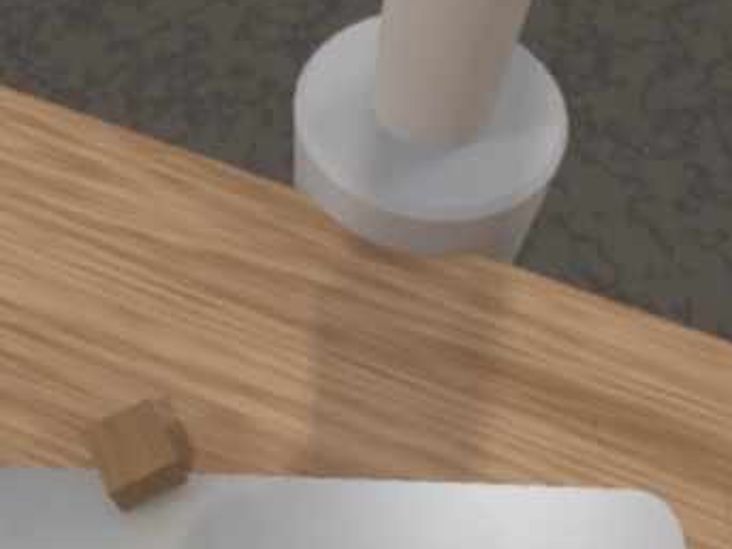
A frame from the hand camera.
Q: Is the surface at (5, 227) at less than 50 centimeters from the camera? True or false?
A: true
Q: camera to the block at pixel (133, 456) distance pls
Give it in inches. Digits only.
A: 7
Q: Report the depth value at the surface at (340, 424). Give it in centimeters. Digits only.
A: 22
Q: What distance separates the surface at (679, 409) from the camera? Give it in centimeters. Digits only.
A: 23
